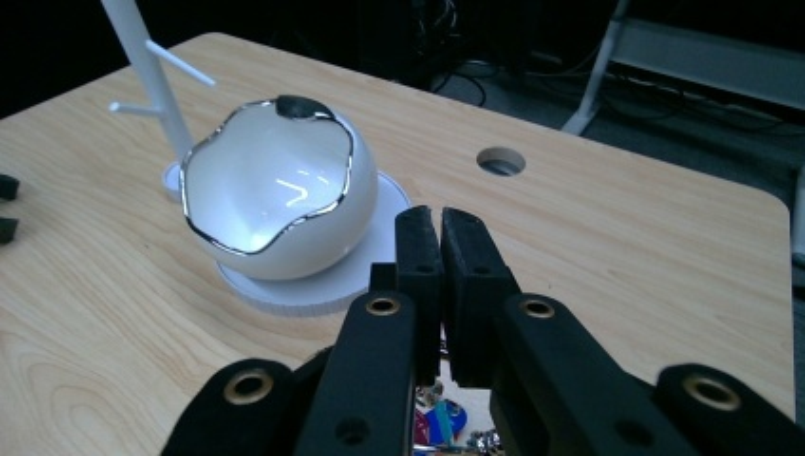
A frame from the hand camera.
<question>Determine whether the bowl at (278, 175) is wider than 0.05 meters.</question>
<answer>yep</answer>
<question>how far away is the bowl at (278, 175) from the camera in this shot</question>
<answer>around 0.341 meters</answer>
